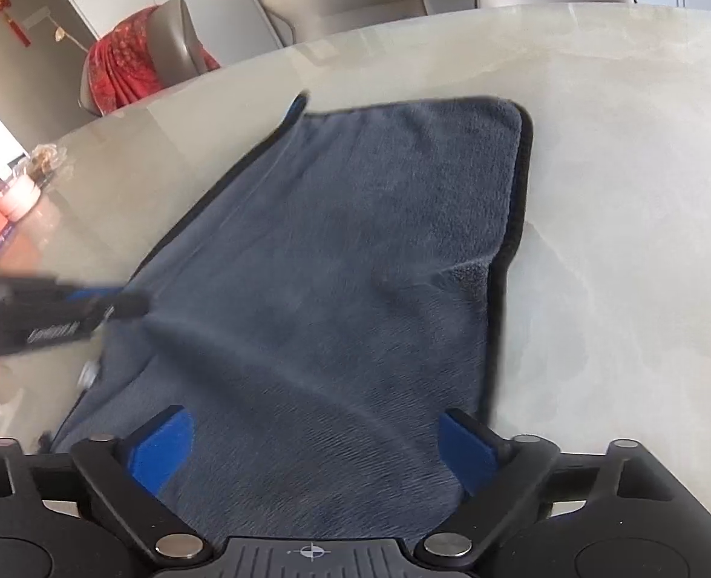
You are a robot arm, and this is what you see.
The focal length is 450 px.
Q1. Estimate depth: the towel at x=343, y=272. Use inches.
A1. approximately 10.5 in

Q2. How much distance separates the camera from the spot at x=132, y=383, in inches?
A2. approximately 10.5 in

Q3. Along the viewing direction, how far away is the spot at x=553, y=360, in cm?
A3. approximately 19.5 cm

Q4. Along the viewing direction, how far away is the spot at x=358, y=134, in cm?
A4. approximately 35.9 cm

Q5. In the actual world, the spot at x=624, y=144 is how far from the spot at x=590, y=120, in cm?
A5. approximately 3.6 cm

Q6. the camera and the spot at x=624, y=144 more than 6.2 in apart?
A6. yes

